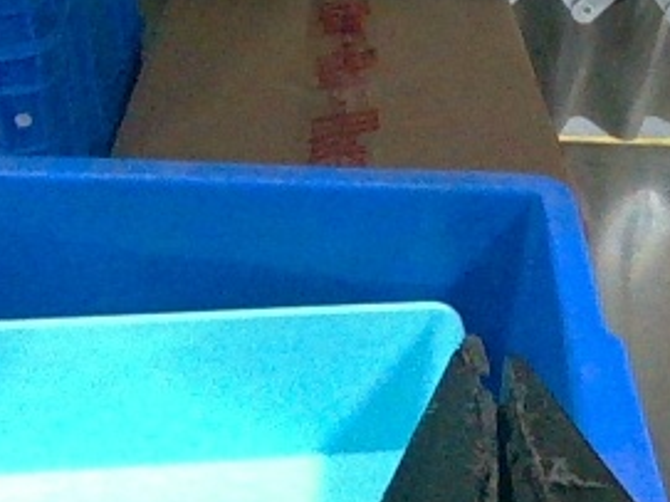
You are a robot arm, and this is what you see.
Q: Where along the depth axis is the surface at (292, 453), counting from the camera? Tell me briefly.
A: The surface at (292, 453) appears at a camera distance of 0.556 m.
Q: Judging by depth only, is the surface at (72, 149) nearer to the viewer than the surface at (587, 357)?
A: No
Q: How far is the surface at (488, 453) from me, looking through this camera? Tell me briefly.
A: The surface at (488, 453) has a depth from the camera of 0.083 m.
Q: Is the surface at (297, 6) at a shallower depth than the surface at (43, 90)?
A: No
Q: What's the camera depth reading for the surface at (97, 102)? Tell me briefly.
A: The surface at (97, 102) lies at roughly 0.809 m from the camera.
